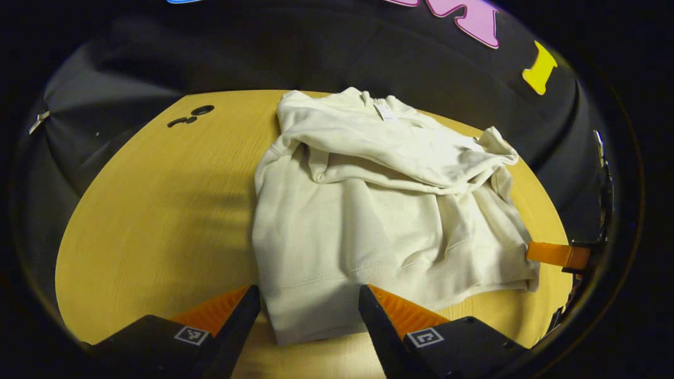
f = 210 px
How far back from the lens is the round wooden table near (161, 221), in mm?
165 millimeters
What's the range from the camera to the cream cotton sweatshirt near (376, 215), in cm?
20.1 centimeters
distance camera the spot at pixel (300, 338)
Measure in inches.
4.3 inches
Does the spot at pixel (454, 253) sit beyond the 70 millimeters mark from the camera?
Yes
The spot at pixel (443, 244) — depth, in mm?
186 millimeters
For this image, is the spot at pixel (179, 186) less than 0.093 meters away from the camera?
No
